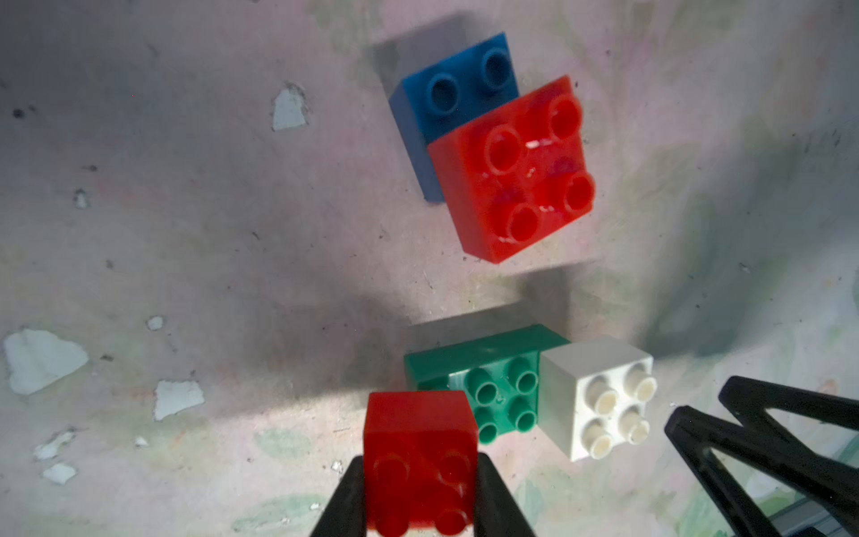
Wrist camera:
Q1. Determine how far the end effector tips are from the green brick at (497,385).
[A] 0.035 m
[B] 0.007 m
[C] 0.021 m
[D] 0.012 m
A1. [A] 0.035 m

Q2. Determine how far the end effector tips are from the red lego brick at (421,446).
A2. 0.021 m.

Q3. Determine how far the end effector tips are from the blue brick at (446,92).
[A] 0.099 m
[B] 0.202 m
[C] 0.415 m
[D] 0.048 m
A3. [A] 0.099 m

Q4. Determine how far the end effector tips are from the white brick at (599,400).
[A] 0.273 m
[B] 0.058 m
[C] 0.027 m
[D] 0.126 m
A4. [B] 0.058 m

